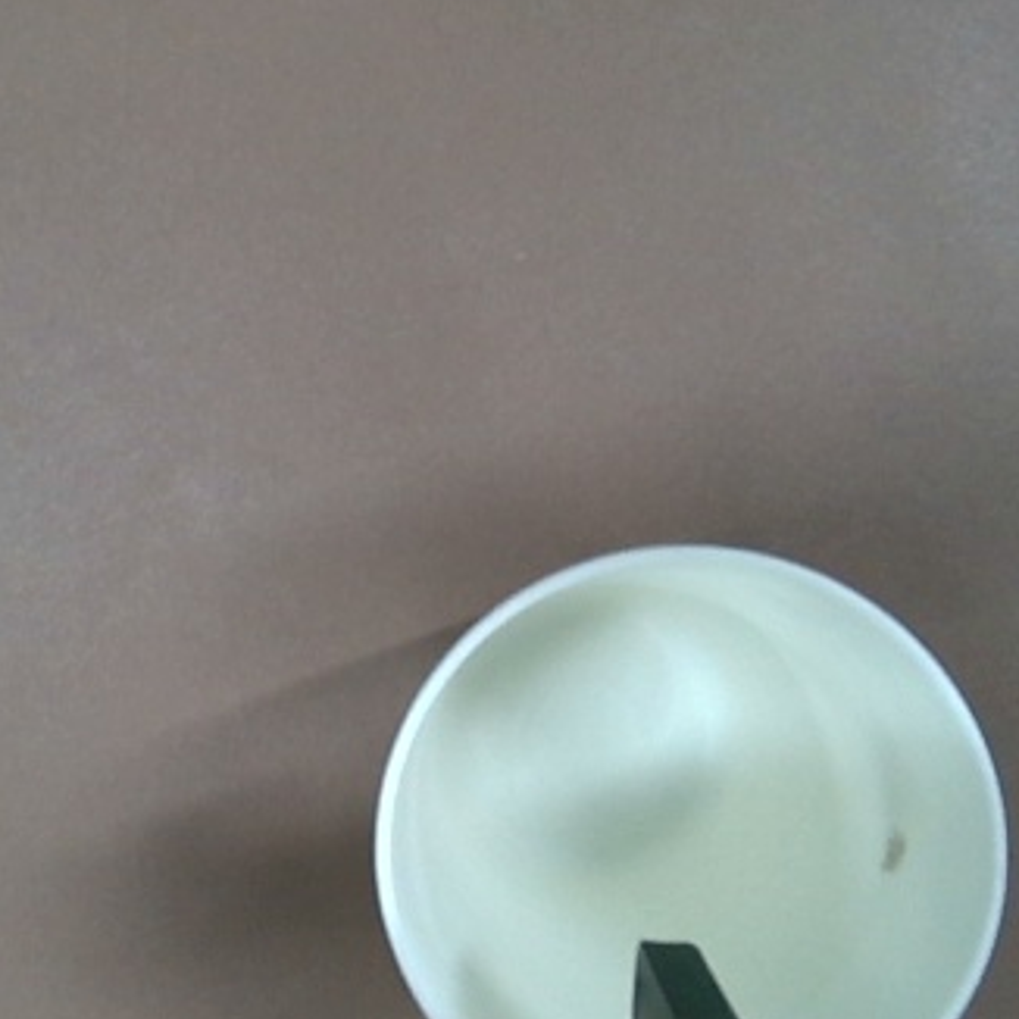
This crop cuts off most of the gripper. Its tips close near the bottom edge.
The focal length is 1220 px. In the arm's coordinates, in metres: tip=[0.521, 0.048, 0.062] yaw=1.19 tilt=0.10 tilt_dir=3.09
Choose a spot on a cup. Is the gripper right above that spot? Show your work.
Cup: pixel (701, 748)
Going straight down, the gripper lands at: (313, 876)
Offset right in the picture ≈ 0.073 m
Offset up in the picture ≈ 0.026 m
Picture right, in the arm's axes = (cos(yaw), sin(yaw)) = (cos(1.19), sin(1.19)) = (0.372, 0.928)
Picture up, in the arm's axes = (-sin(yaw), cos(yaw)) = (-0.928, 0.372)
Move = offset right × picture right + offset up × picture up = 0.073 × (0.372, 0.928) + 0.026 × (-0.928, 0.372) = (0.003, 0.077) m
Goal = tip + move = (0.521, 0.048) + (0.003, 0.077) = (0.524, 0.125) m
Length of the move = √(0.003² + 0.077²) = 0.077 m
Lined up (within 0.02 m)? 0.077 ≥ 0.02, so no
